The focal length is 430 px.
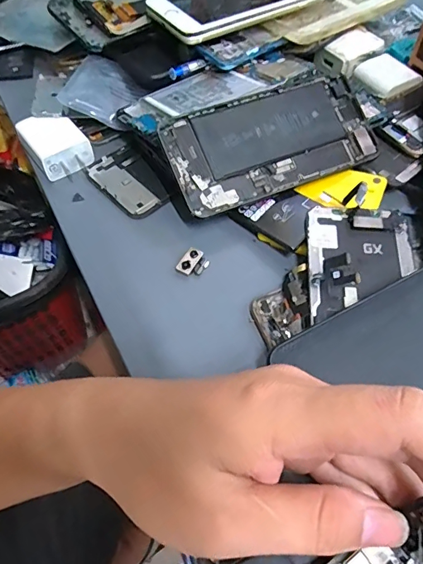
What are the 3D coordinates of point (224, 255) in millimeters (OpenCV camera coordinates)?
(9, -18, 301)

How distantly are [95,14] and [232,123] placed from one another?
177 millimetres

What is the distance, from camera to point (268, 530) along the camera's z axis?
0.492ft

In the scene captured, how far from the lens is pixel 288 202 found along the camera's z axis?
0.306 m

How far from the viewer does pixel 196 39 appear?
1.150ft

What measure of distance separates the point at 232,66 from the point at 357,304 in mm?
228

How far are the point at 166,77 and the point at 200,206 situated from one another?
13.5 centimetres

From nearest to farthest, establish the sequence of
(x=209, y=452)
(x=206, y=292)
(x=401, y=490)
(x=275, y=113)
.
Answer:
(x=209, y=452)
(x=401, y=490)
(x=206, y=292)
(x=275, y=113)

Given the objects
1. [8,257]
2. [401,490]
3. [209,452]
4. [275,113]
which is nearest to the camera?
[209,452]

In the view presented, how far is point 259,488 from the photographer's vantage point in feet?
0.516

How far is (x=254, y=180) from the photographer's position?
306mm

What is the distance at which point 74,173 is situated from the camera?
341 millimetres

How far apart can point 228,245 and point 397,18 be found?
1.117 feet

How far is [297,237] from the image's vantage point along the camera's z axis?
0.289m

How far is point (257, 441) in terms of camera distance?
0.496 feet

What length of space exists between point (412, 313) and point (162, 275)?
15.8 cm

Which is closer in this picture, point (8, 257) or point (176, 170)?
point (176, 170)

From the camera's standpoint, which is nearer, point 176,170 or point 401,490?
point 401,490

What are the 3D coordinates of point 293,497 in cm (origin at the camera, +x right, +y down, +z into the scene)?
(3.0, 7.8, 15.6)

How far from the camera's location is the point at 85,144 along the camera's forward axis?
33.1 cm

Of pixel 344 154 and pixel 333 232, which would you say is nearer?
pixel 333 232

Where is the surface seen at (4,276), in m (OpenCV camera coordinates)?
(-0.360, -0.010, 0.752)

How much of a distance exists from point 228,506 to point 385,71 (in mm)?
368
